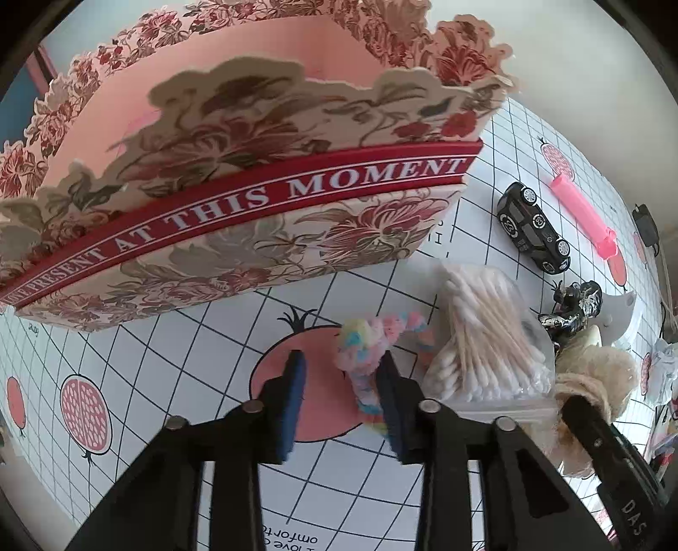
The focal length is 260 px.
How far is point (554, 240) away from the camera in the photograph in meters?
0.13

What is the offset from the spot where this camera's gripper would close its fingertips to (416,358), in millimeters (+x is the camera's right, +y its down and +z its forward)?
(43, 2, 3)

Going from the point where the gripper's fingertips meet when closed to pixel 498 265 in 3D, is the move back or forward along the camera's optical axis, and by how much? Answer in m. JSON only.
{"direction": "forward", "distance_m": 0.024}

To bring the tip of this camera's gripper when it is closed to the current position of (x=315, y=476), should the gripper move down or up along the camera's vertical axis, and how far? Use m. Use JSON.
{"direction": "down", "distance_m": 0.067}

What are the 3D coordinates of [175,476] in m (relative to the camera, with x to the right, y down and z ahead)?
(-0.042, 0.049, 0.045)

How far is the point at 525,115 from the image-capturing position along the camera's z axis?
218 mm

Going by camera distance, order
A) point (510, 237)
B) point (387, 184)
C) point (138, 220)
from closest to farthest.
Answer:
point (138, 220) < point (387, 184) < point (510, 237)

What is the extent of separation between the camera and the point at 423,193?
0.255ft

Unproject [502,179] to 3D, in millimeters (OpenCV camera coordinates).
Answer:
(143, -97, 177)

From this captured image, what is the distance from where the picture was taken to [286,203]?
0.07 m

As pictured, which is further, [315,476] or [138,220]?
[315,476]

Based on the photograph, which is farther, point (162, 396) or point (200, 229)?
point (162, 396)

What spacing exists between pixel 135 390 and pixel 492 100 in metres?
0.21

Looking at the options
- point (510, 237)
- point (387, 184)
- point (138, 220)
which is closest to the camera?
point (138, 220)

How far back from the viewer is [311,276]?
0.455ft

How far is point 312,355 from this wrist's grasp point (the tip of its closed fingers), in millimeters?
13

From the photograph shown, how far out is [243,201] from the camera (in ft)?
0.20

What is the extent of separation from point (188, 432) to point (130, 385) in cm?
10.1

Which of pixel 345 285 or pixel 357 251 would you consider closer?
pixel 357 251

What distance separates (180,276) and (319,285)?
7.5cm

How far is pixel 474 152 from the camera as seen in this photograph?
0.209 feet

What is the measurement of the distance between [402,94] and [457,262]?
13.0 centimetres

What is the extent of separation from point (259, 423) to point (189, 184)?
0.07 meters

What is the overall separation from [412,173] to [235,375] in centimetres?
12.5

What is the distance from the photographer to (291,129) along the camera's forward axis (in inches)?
1.75

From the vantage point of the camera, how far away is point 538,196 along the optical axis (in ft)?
0.58

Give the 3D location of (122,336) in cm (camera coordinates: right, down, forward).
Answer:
(-13.9, 3.0, 12.5)
